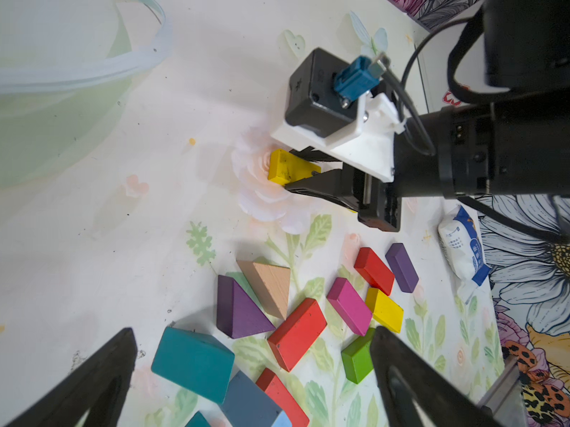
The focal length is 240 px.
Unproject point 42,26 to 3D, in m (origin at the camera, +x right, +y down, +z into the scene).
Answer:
(-0.169, -0.123, 0.144)

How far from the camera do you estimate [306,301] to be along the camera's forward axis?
255 millimetres

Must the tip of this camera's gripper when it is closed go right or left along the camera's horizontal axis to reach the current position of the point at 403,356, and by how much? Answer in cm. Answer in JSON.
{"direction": "right", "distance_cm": 4.9}

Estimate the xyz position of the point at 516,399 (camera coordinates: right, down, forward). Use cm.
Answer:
(49.3, 37.4, 59.3)

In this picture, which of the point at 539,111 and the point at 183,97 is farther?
the point at 183,97

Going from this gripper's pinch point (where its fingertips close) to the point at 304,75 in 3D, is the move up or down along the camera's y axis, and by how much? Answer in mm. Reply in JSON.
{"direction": "up", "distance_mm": 123}

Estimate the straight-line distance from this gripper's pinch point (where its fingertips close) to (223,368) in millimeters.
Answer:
89

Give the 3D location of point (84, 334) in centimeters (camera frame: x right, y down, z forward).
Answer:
(-13.1, 7.4, 14.3)

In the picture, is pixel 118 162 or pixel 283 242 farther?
pixel 283 242

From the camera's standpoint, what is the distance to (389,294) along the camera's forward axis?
33.4 cm

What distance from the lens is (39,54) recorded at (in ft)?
0.465

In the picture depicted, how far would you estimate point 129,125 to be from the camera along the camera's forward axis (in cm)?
17.3

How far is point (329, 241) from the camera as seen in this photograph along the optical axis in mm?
296

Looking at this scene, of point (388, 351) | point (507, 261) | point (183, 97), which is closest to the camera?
point (388, 351)

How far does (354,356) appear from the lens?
0.280m

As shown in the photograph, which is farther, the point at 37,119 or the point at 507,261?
the point at 507,261

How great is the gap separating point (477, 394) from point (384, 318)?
1.065 ft

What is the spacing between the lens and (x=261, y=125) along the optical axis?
0.829 ft

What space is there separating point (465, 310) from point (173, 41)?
0.616m

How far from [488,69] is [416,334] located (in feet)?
1.153

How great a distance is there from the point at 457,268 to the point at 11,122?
0.594m

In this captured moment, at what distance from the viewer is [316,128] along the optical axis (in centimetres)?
15.1

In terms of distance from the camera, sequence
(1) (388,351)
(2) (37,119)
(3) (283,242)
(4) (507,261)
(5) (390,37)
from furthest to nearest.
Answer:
(4) (507,261) → (5) (390,37) → (3) (283,242) → (2) (37,119) → (1) (388,351)

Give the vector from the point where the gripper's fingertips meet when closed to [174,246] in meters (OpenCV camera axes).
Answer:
(-0.078, -0.023, 0.088)

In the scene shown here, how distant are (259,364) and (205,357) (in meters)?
0.074

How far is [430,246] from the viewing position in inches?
17.73

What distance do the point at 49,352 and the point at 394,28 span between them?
0.637 metres
